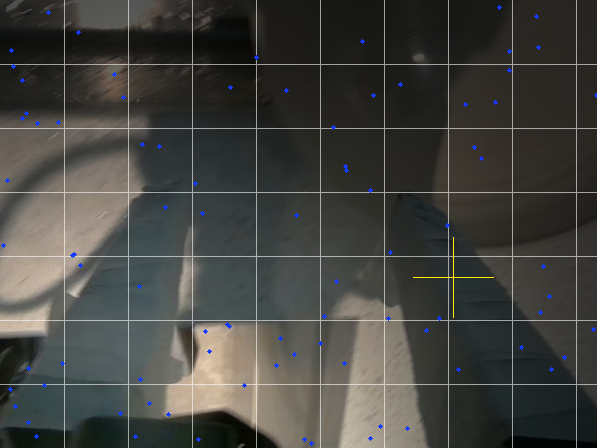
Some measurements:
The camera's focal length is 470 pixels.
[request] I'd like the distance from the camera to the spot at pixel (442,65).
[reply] About 20.0 cm
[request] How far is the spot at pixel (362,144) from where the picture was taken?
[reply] About 19.4 cm
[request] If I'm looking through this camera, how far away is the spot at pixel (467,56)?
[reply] About 20.0 cm
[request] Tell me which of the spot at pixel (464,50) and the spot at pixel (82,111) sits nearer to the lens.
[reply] The spot at pixel (82,111)
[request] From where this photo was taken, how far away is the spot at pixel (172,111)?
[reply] About 17.8 cm
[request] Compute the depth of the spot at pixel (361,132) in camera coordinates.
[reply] About 19.3 cm
